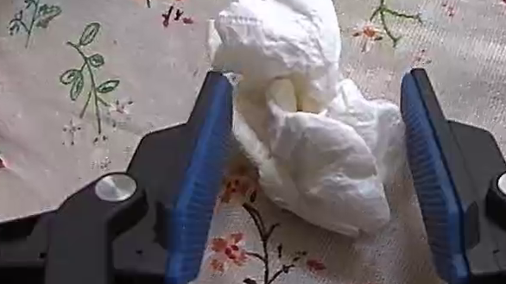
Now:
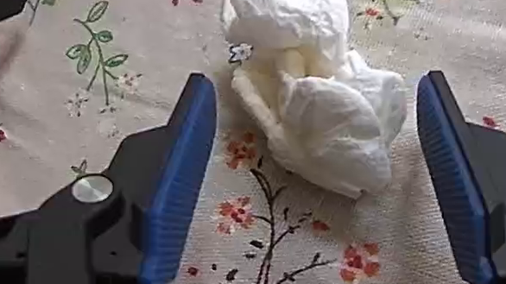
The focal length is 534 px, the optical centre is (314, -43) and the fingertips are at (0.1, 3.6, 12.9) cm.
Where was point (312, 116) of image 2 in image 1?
[303, 154]
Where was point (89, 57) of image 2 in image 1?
[81, 83]
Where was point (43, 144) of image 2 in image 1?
[40, 174]
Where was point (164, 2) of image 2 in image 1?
[154, 23]
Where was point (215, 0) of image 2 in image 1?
[203, 23]
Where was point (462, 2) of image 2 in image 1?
[468, 19]
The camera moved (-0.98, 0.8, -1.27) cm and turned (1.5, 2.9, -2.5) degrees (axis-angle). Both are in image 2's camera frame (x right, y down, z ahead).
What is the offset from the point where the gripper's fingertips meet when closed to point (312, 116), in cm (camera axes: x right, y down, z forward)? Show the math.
Same point in image 1: (303, 154)
Lens distortion: too large to triangulate
Depth ≈ 11.9 cm
Right of the camera ≈ -0.1 cm
Down from the camera ≈ 3.7 cm
Offset = (right, down, depth) − fingertips = (-0.1, 3.7, 11.9) − (0.1, 3.6, 12.9) = (-0.2, 0.1, -1.0) cm
Is that point where the fingertips would close? yes
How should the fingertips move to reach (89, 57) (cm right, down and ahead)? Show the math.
Same point in image 1: (81, 83)
Lens distortion: too large to triangulate
Depth ≈ 16.6 cm
Right of the camera ≈ -7.6 cm
Down from the camera ≈ 3.4 cm
Offset = (right, down, depth) − fingertips = (-7.6, 3.4, 16.6) − (0.1, 3.6, 12.9) = (-7.7, -0.2, 3.7) cm
Is that point where the fingertips would close? no
